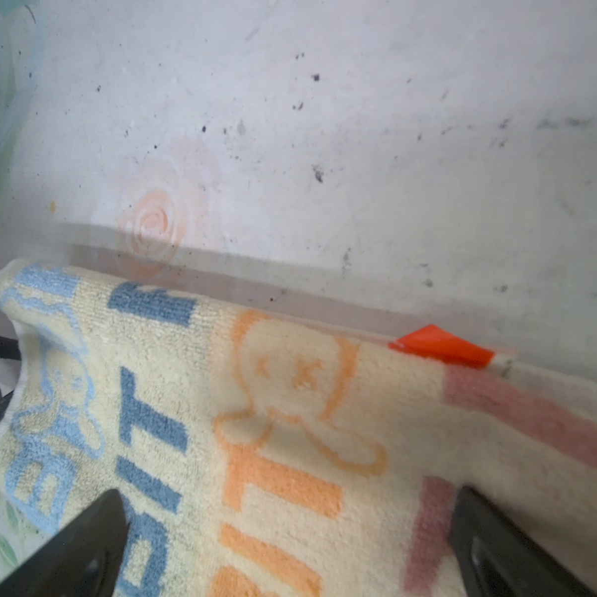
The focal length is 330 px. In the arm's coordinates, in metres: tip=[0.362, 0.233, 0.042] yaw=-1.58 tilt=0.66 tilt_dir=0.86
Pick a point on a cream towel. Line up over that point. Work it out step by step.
Cream towel: pixel (289, 448)
Where the gripper would land: (310, 480)
Error right in the picture ≈ -0.009 m
Error up in the picture ≈ 0.008 m
Picture right, in the arm's axes = (cos(yaw), sin(yaw)) = (cos(-1.58), sin(-1.58)) = (-0.009, -1.000)
Picture up, in the arm's axes = (-sin(yaw), cos(yaw)) = (1.000, -0.009)
Move = error right * picture right + error up * picture up = -0.009 * (-0.009, -1.000) + 0.008 * (1.000, -0.009) = (0.008, 0.009) m
Target = tip + move = (0.362, 0.233) + (0.008, 0.009) = (0.370, 0.242) m
Distance to move = sqrt(0.008^2 + 0.009^2) = 0.012 m
Lined up already (within 0.02 m)? 0.012 < 0.02, so yes
